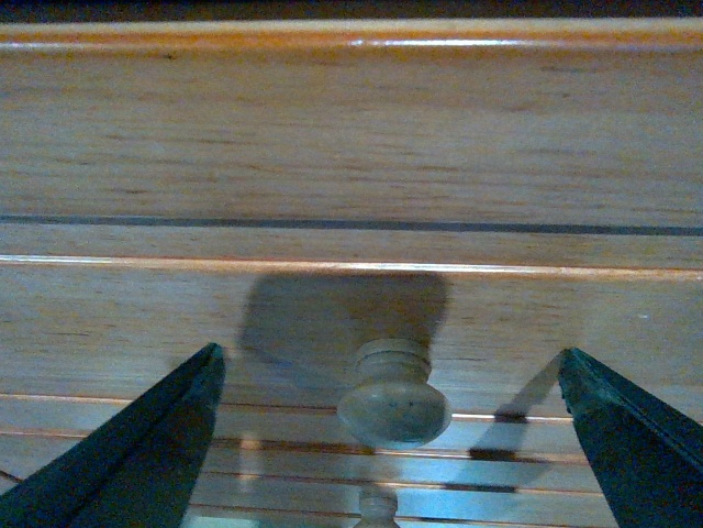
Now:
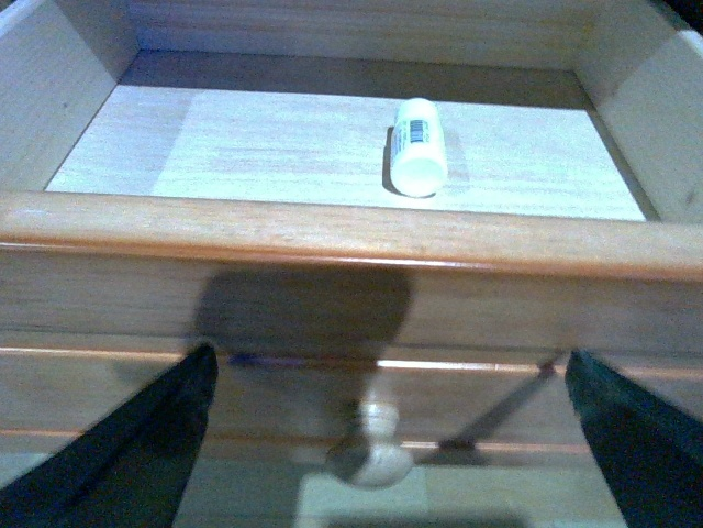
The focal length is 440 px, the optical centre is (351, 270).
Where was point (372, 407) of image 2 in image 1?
moved
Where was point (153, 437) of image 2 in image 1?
on the gripper
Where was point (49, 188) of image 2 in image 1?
out of view
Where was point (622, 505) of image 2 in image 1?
on the gripper
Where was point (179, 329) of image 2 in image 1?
moved
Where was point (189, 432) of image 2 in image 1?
on the gripper
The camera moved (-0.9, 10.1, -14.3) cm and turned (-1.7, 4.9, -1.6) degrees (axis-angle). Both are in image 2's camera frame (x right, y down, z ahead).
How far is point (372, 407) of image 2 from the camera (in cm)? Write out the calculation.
Match in image 1: it moved, so can't triangulate
Depth ≈ 12.7 cm
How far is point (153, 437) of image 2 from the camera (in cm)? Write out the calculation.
Match in image 1: it moves with the camera, so can't triangulate
Depth ≈ 7.4 cm
